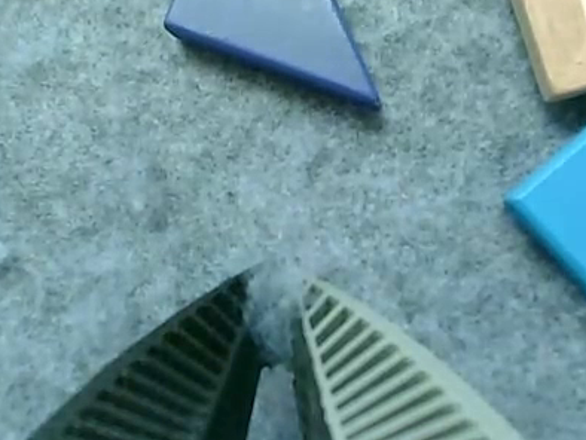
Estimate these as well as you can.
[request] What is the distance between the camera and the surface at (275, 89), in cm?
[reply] 13.7 cm.
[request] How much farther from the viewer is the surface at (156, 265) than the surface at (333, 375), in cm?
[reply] 4.0 cm.
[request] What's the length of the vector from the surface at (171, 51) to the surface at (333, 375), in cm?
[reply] 7.8 cm.
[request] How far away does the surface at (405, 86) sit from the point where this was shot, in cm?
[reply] 13.2 cm.
